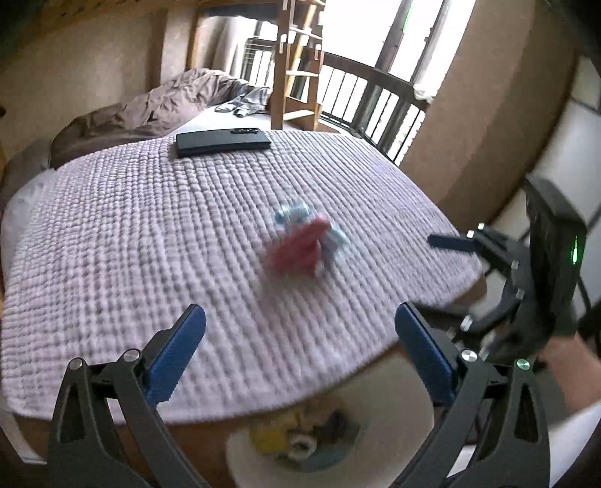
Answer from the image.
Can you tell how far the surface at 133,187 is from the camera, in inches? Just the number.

8.3

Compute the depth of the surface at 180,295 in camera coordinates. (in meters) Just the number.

0.150

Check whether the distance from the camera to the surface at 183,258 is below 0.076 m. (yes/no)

no

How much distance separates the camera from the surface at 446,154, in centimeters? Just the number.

92.3

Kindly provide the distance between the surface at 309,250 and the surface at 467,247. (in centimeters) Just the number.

13.9

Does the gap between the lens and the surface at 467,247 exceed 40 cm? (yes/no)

no

